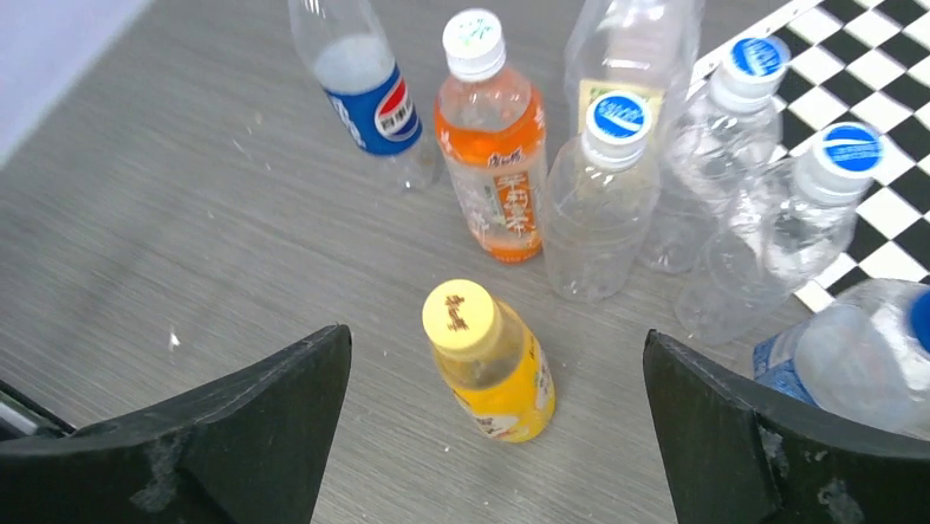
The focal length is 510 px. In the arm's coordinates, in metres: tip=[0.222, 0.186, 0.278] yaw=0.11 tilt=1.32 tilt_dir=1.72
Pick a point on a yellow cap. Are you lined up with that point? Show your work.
Yellow cap: at (461, 318)
Where the gripper would land if lowered vertically: (545, 452)
Gap right in the picture ≈ -0.019 m
Gap up in the picture ≈ 0.025 m
Picture right, in the arm's axes = (cos(yaw), sin(yaw)) = (cos(0.11), sin(0.11)) = (0.994, 0.110)
Picture up, in the arm's axes = (-sin(yaw), cos(yaw)) = (-0.110, 0.994)
Move = gap right × picture right + gap up × picture up = -0.019 × (0.994, 0.110) + 0.025 × (-0.110, 0.994) = (-0.022, 0.023) m
Goal = tip + move = (0.222, 0.186) + (-0.022, 0.023) = (0.200, 0.209) m
Length of the move = √((-0.022)² + 0.023²) = 0.032 m
Lined up (within 0.02 m)? 0.032 ≥ 0.02, so no
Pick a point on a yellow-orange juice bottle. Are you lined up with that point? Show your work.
Yellow-orange juice bottle: at (485, 345)
Where the gripper would land if lowered vertically: (545, 452)
Gap right in the picture ≈ -0.012 m
Gap up in the picture ≈ 0.017 m
Picture right, in the arm's axes = (cos(yaw), sin(yaw)) = (cos(0.11), sin(0.11)) = (0.994, 0.110)
Picture up, in the arm's axes = (-sin(yaw), cos(yaw)) = (-0.110, 0.994)
Move = gap right × picture right + gap up × picture up = -0.012 × (0.994, 0.110) + 0.017 × (-0.110, 0.994) = (-0.014, 0.016) m
Goal = tip + move = (0.222, 0.186) + (-0.014, 0.016) = (0.208, 0.202) m
Length of the move = √((-0.014)² + 0.016²) = 0.021 m
Lined up (within 0.02 m)? 0.021 ≥ 0.02, so no
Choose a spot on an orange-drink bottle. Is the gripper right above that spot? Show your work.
Orange-drink bottle: at (488, 103)
Where the gripper would land if lowered vertically: (545, 452)
Gap right in the picture ≈ -0.015 m
Gap up in the picture ≈ 0.158 m
Picture right, in the arm's axes = (cos(yaw), sin(yaw)) = (cos(0.11), sin(0.11)) = (0.994, 0.110)
Picture up, in the arm's axes = (-sin(yaw), cos(yaw)) = (-0.110, 0.994)
Move = gap right × picture right + gap up × picture up = -0.015 × (0.994, 0.110) + 0.158 × (-0.110, 0.994) = (-0.032, 0.155) m
Goal = tip + move = (0.222, 0.186) + (-0.032, 0.155) = (0.190, 0.341) m
Length of the move = √((-0.032)² + 0.155²) = 0.158 m
Lined up (within 0.02 m)? 0.158 ≥ 0.02, so no
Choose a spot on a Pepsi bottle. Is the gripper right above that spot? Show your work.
Pepsi bottle: at (339, 36)
Where the gripper would land if lowered vertically: (545, 452)
Gap right in the picture ≈ -0.112 m
Gap up in the picture ≈ 0.228 m
Picture right, in the arm's axes = (cos(yaw), sin(yaw)) = (cos(0.11), sin(0.11)) = (0.994, 0.110)
Picture up, in the arm's axes = (-sin(yaw), cos(yaw)) = (-0.110, 0.994)
Move = gap right × picture right + gap up × picture up = -0.112 × (0.994, 0.110) + 0.228 × (-0.110, 0.994) = (-0.136, 0.214) m
Goal = tip + move = (0.222, 0.186) + (-0.136, 0.214) = (0.086, 0.400) m
Length of the move = √((-0.136)² + 0.214²) = 0.254 m
Lined up (within 0.02 m)? 0.254 ≥ 0.02, so no
